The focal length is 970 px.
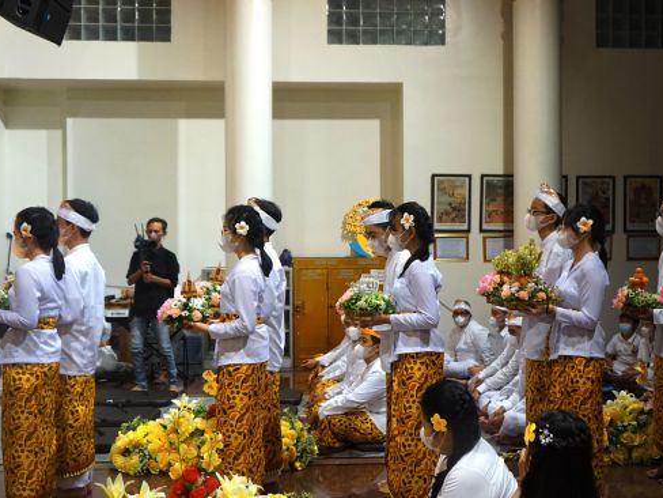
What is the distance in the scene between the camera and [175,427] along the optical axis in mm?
6520

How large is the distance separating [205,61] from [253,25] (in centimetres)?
106

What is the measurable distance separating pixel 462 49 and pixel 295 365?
180 inches

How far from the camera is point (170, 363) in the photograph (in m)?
10.4

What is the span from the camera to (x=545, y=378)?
5.84 meters

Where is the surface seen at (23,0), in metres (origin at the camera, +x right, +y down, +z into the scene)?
(-2.99, -2.41, 9.55)

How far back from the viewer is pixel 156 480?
6.78 metres

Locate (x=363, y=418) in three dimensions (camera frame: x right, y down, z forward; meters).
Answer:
(0.25, 1.32, 7.55)

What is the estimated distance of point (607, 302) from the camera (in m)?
12.5

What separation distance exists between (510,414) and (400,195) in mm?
5397

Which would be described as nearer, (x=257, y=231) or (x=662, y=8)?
(x=257, y=231)

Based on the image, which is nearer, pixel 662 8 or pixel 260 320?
pixel 260 320

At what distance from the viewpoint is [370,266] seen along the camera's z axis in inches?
485

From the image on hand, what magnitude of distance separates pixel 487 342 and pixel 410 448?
469cm

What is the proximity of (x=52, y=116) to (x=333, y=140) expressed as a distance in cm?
377

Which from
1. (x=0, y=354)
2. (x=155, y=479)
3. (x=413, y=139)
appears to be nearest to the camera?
(x=0, y=354)

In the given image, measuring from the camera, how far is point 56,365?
5.75 metres

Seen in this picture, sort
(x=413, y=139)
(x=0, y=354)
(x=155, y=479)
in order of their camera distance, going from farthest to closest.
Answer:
(x=413, y=139)
(x=155, y=479)
(x=0, y=354)

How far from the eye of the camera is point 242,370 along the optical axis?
561 centimetres

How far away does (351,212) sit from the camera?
12951 millimetres

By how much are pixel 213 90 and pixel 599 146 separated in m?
5.13

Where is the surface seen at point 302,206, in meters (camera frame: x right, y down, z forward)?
(-0.39, -0.58, 13.14)

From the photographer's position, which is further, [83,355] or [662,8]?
[662,8]
